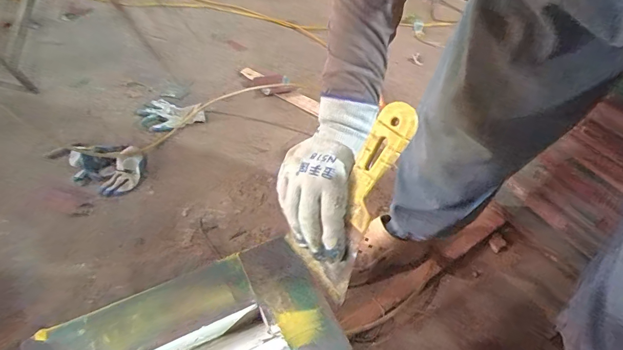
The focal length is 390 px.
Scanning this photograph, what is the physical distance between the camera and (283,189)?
1.304 ft

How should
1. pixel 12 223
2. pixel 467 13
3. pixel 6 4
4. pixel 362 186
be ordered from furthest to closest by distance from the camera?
pixel 6 4
pixel 12 223
pixel 467 13
pixel 362 186

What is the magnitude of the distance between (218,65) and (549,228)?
1.103 m

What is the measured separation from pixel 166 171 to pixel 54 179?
28.6 cm

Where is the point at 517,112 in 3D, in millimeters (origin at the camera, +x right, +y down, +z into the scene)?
(257, -78, 483)

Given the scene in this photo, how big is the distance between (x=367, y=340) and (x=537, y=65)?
0.537m

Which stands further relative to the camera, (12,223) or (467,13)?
(12,223)

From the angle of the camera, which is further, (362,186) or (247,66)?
(247,66)

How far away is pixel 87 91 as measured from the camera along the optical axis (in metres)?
1.259

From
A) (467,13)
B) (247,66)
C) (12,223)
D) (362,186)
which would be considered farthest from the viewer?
(247,66)

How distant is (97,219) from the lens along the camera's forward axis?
3.050 feet

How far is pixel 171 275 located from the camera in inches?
32.78

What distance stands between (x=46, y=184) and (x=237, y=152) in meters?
0.490

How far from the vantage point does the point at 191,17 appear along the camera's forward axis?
5.969ft

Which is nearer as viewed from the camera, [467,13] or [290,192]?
[290,192]

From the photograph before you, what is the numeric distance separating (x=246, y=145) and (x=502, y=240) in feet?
2.315

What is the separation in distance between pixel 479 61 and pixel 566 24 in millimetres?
91

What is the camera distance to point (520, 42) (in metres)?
0.444

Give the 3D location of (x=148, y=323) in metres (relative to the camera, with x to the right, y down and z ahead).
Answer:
(-0.155, 0.142, 0.369)

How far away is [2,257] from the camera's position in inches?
33.53

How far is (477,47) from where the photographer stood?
1.528 ft

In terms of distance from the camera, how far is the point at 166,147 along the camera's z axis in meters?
1.068

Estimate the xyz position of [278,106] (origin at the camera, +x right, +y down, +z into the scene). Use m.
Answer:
(-0.102, -0.215, 1.210)
